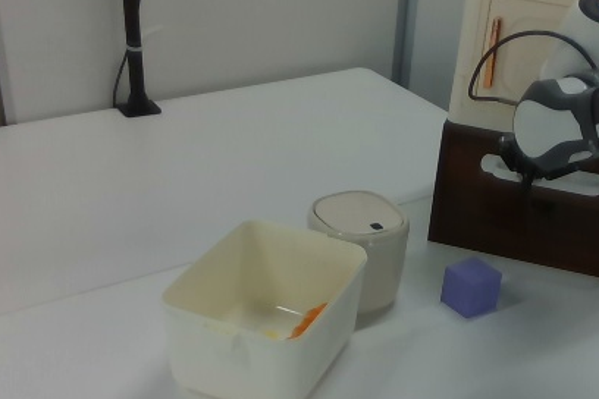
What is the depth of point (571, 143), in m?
0.95
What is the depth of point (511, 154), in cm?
126.0
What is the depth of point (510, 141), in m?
1.24
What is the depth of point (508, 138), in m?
1.24
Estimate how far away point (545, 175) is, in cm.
128.6
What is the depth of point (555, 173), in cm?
127.0
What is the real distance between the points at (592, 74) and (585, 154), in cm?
9.3
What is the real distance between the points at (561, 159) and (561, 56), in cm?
14.7
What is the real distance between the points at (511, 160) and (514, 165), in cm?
1.0
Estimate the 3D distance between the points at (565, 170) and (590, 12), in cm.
29.4
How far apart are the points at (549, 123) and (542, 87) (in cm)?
4.9
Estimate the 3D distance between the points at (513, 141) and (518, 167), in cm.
5.5
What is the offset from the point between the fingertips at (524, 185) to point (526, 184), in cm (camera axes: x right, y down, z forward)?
0.1, -0.1, -0.7
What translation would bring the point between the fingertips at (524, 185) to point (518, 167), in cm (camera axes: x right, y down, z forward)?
-1.5, -2.0, -4.5
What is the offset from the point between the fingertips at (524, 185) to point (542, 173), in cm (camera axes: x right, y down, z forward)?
1.7, -1.1, -5.2
